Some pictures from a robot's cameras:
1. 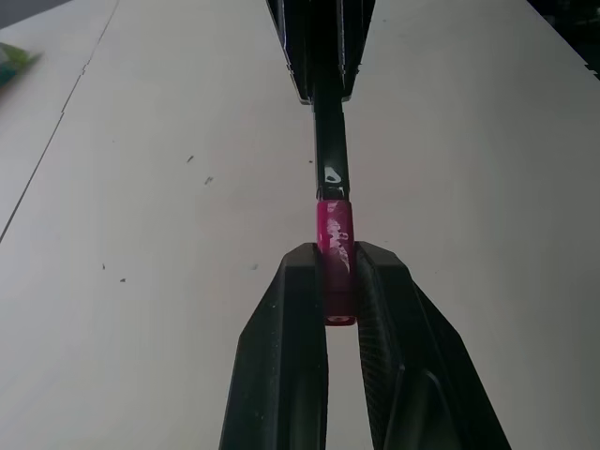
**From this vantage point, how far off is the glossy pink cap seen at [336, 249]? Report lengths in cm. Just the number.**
9.4

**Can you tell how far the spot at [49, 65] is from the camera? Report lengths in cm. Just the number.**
39.0

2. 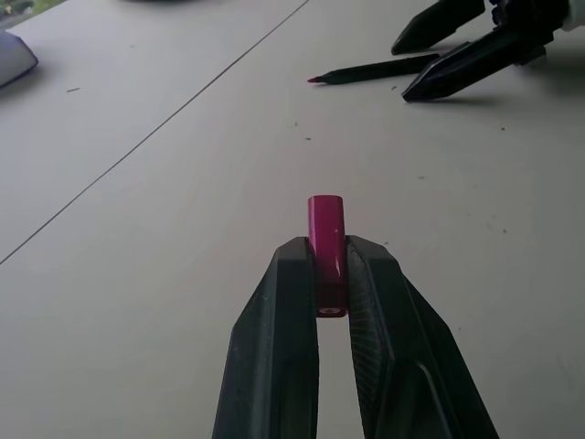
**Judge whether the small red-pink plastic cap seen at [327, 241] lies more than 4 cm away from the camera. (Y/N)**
Y

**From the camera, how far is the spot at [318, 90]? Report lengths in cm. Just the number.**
26.0

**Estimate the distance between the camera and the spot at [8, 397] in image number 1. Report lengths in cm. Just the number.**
17.0

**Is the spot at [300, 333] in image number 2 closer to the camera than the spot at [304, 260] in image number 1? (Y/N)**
Y

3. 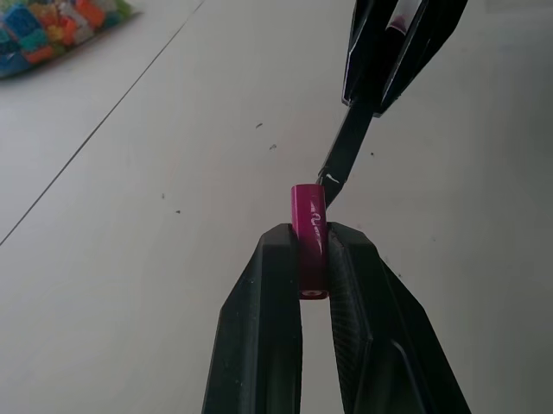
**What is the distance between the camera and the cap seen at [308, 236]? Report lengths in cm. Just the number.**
9.4

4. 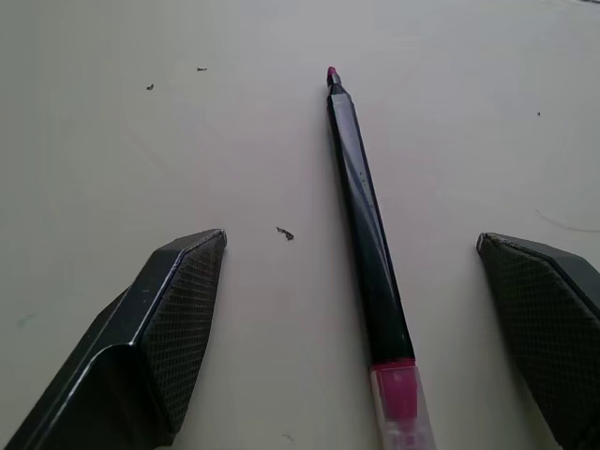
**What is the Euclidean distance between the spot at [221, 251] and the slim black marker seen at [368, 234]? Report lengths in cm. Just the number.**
4.0

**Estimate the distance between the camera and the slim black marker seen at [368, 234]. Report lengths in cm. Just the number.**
9.5

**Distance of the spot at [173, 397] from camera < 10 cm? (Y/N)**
Y

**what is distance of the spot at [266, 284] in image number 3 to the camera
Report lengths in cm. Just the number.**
6.9

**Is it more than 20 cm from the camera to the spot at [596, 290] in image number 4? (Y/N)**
N

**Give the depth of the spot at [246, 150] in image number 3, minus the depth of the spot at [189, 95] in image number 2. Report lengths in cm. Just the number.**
-6.2

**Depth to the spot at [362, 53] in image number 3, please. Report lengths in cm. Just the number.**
11.6

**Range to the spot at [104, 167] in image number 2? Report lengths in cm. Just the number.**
24.0

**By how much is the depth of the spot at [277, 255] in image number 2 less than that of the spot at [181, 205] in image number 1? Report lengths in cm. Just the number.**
12.5

